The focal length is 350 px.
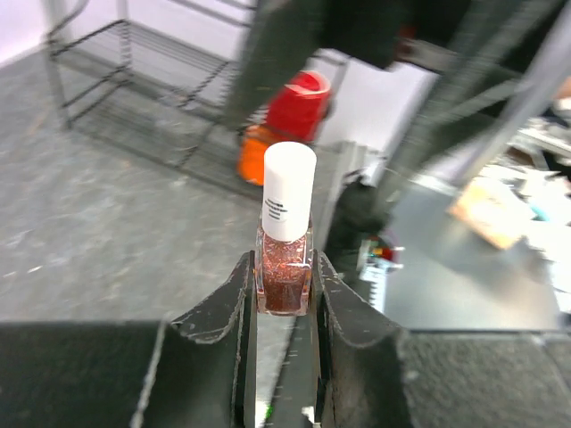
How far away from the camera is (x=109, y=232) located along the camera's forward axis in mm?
525

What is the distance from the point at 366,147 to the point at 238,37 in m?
0.380

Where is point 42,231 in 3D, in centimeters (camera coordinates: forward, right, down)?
(49.7, -35.6, 2.3)

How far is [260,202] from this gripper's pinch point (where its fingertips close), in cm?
49.9

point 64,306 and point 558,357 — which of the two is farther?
point 64,306

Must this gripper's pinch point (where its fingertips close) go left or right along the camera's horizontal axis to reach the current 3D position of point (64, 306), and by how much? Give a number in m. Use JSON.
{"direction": "left", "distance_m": 0.287}

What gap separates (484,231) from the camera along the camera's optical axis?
29.12 inches

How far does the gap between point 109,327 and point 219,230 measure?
557 millimetres

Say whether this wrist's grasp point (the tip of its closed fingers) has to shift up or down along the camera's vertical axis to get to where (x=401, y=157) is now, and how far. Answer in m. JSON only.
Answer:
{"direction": "up", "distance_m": 0.039}

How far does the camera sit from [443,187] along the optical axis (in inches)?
32.65

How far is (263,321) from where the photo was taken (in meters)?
0.503

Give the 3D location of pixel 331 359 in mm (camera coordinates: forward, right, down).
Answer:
(96, 11, 40)

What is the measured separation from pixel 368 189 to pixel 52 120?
582 mm

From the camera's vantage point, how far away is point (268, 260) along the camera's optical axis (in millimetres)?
121

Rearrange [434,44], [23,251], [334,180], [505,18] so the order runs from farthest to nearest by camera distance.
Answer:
[334,180] > [23,251] > [434,44] > [505,18]

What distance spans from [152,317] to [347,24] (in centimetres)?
42.8

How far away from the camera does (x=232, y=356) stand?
0.082 metres

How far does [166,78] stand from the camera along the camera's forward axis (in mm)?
807

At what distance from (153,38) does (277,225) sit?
0.830 m

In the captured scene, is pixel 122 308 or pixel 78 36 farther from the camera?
pixel 78 36

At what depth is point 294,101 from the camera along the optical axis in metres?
0.505

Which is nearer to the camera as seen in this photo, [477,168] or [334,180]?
[334,180]

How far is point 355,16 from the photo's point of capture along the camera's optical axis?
163 millimetres

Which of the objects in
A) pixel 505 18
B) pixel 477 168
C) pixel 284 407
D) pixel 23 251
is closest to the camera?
pixel 505 18

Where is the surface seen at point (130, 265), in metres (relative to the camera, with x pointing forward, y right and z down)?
(0.500, -0.230, 0.072)

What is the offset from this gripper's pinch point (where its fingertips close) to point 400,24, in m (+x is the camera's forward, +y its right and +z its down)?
(0.006, 0.051, -0.104)

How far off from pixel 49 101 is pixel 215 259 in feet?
1.522
